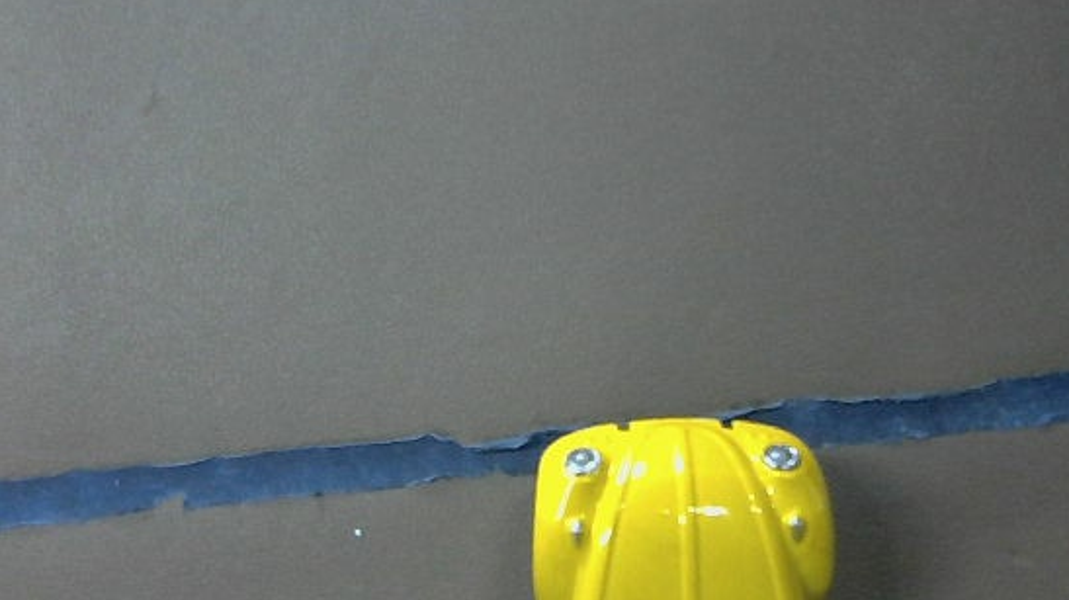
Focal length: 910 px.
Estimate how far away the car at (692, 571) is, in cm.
13.9
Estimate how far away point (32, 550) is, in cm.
17.6
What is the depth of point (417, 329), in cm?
18.0
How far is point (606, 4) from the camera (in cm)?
19.0
